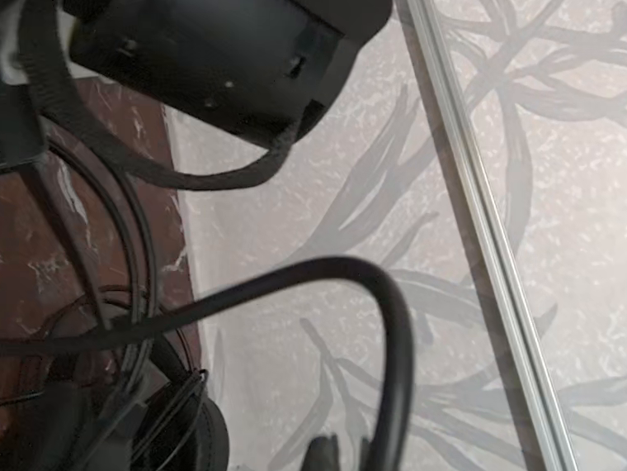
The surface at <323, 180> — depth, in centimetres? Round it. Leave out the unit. 73
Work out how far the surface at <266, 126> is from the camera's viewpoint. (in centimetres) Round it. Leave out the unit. 15
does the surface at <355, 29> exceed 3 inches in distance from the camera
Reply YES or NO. YES.
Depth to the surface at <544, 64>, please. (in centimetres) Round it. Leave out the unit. 63
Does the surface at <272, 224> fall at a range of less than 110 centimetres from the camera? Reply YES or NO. YES.
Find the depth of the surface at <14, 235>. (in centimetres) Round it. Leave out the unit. 53
